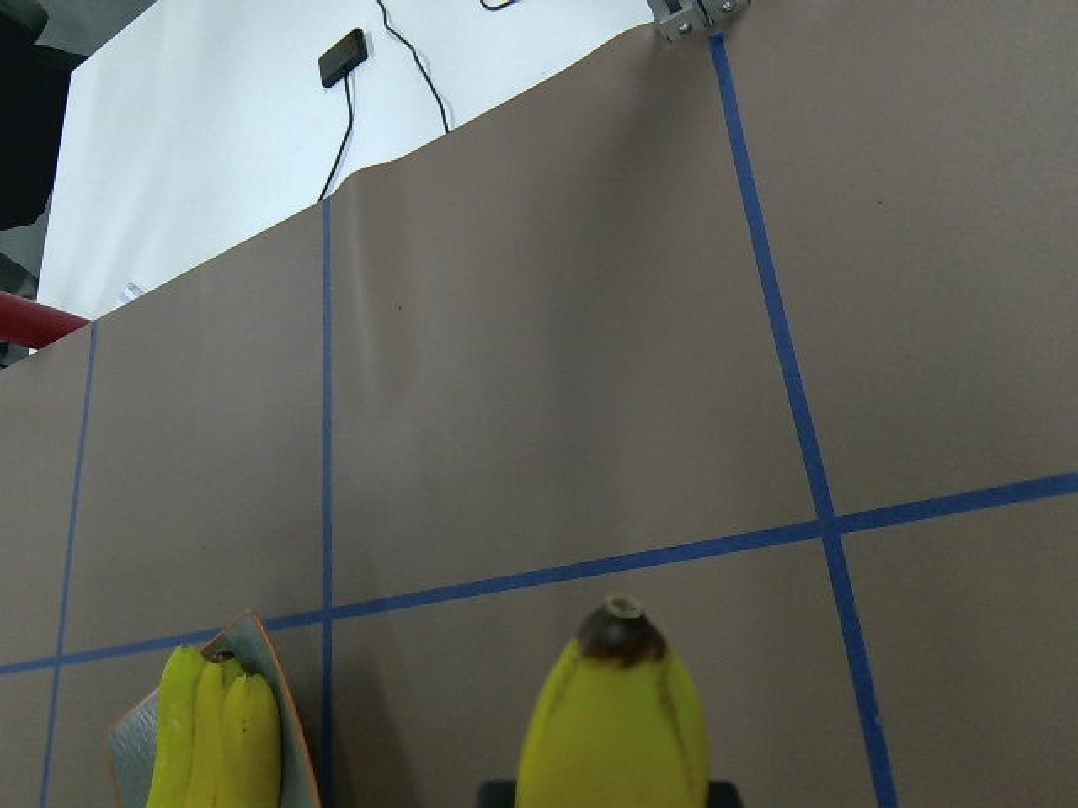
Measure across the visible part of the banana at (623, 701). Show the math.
Physical size ≈ 2.8 cm
Opposite edges: (538, 701), (699, 701)
Apparent size = 699 - 538 = 161 px
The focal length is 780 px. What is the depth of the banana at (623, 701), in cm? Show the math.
Distance = focal length × physical size / apparent size = 780 × 2.8 / 161 = 13.6 cm
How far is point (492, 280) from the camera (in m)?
0.624
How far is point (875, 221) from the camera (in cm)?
47.1
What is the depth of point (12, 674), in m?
0.870
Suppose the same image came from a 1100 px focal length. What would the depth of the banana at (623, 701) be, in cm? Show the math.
Distance = focal length × physical size / apparent size = 1100 × 2.8 / 161 = 19.1 cm
